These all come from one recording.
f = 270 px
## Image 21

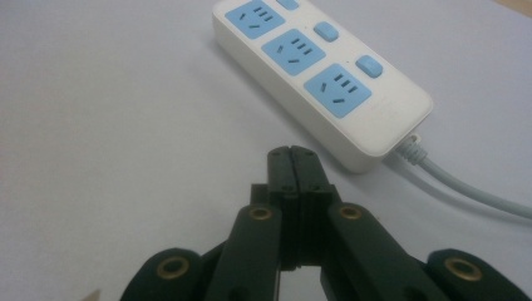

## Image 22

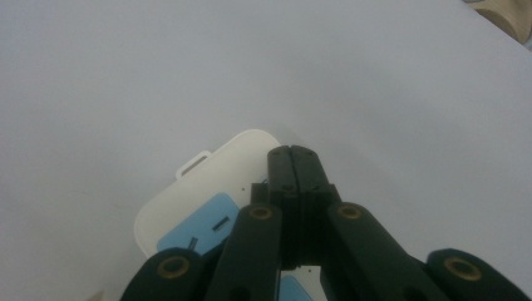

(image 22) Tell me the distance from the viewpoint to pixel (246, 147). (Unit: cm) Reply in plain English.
Estimated at 11.9cm.

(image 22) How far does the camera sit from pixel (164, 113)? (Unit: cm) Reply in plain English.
The camera is 14.8cm from pixel (164, 113).

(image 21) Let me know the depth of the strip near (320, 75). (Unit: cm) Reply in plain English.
Roughly 18.1cm from the viewpoint.

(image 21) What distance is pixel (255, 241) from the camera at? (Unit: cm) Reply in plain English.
Approximately 6.2cm.

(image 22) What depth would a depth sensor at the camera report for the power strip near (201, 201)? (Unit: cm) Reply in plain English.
About 11.2cm.

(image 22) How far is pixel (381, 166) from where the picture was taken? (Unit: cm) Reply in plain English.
About 15.4cm from the camera.

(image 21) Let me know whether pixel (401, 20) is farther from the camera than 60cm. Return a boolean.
false

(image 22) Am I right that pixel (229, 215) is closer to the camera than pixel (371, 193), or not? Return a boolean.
true

